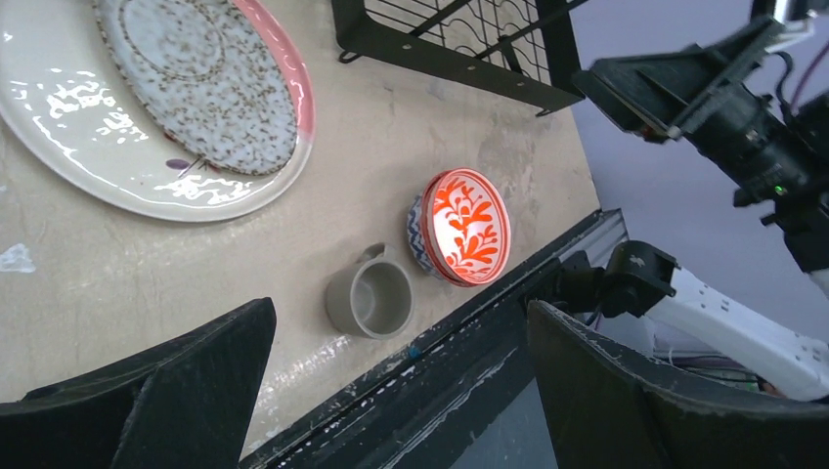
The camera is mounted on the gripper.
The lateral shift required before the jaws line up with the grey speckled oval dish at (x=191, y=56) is 6.3 in to the left.
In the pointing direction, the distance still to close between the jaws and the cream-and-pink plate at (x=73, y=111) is 5.9 in.
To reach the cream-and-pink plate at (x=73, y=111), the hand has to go left.
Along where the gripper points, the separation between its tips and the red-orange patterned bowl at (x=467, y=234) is 9.0 in.
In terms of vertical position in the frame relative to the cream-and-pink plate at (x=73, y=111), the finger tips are further down.
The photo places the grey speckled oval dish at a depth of 12.1 in.
